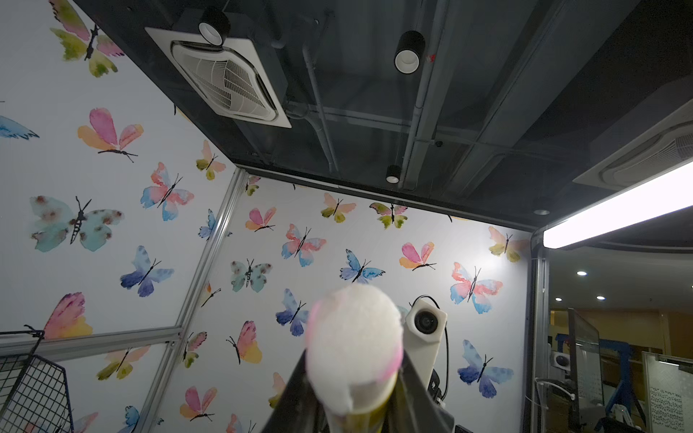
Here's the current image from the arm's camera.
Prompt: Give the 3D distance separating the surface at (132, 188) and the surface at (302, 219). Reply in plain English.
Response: The distance is about 45.5 cm.

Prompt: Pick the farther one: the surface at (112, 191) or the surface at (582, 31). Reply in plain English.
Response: I'd go with the surface at (582, 31).

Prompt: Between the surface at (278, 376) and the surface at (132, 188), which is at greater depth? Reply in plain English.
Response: The surface at (278, 376) is further.

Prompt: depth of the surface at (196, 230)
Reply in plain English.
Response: 78.7 cm or so.

